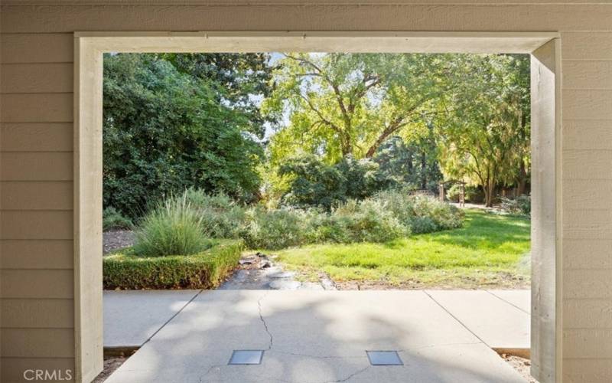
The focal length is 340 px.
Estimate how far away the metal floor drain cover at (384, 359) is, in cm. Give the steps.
Edge pixels: (367, 358), (400, 358)
Physical size ≈ 21.6 cm
Size in pixels = 400 - 367 = 33 px
Depth = focal length * physical size / size in pixels = 340 * 21.6 / 33 = 222.5 cm
